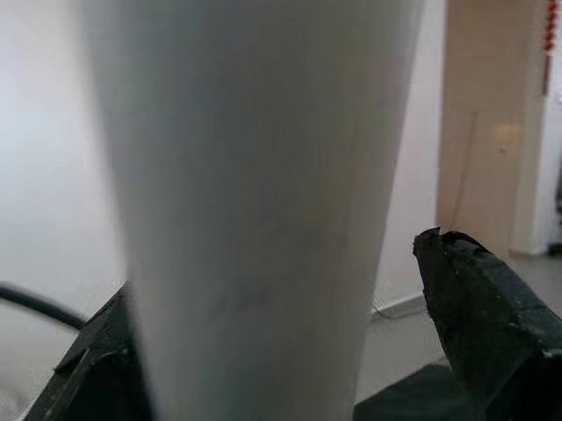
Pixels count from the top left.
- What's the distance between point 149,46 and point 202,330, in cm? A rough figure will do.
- 6 cm
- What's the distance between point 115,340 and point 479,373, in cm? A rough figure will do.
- 7 cm
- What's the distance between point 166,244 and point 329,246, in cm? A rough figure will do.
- 3 cm
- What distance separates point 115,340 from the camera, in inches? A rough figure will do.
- 2 in
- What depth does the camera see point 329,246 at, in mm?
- 61 mm
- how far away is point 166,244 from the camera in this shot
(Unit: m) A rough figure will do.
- 0.06 m
